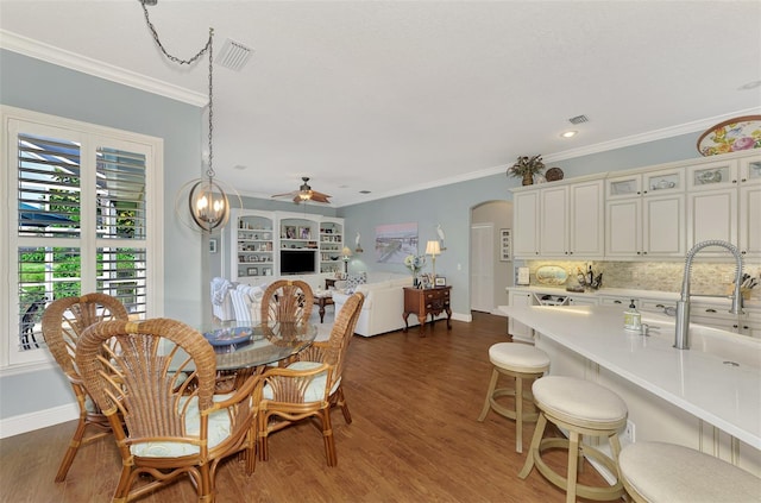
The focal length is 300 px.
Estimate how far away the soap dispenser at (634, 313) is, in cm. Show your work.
Endpoints: (632, 299), (632, 331)
True size: about 20.1 cm
Size in the image = 331 - 299 = 32 px
Depth = focal length * true size / size in the image = 300 * 20.1 / 32 = 188.4 cm
